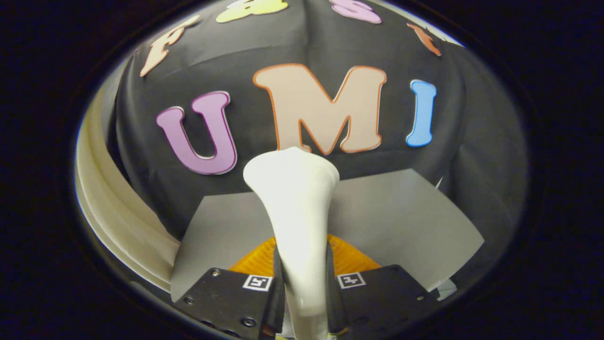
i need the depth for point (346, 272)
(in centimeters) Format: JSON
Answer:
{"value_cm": 7.4}
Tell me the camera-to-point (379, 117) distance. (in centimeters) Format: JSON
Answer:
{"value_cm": 41.1}
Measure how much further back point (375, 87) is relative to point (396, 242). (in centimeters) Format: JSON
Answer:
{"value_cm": 17.7}
